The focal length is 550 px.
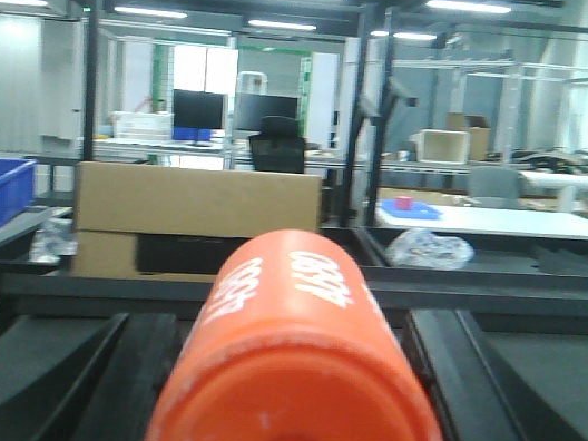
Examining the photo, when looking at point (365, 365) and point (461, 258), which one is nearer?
point (365, 365)

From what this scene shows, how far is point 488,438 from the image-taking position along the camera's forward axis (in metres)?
0.08

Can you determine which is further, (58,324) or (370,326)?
(58,324)

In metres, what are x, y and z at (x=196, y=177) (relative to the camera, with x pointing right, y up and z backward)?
(-0.178, 0.078, -1.001)

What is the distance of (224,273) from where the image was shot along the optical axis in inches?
5.91

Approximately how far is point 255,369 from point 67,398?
2.7 centimetres

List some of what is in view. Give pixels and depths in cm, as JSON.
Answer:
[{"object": "orange cylinder", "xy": [295, 382], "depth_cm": 8.5}]

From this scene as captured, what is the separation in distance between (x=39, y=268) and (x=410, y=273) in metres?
0.82

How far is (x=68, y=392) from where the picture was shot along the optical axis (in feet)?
0.27

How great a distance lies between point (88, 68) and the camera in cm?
181.6

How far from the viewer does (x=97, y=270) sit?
996 millimetres

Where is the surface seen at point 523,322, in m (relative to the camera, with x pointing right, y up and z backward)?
(0.439, -0.194, -1.086)

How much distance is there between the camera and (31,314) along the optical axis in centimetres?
99.1

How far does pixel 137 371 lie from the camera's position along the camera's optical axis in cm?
9.3

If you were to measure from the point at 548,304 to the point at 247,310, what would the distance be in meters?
1.11

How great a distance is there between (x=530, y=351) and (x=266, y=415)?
1.09 metres

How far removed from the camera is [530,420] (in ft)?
0.27

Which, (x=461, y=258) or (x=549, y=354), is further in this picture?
(x=461, y=258)
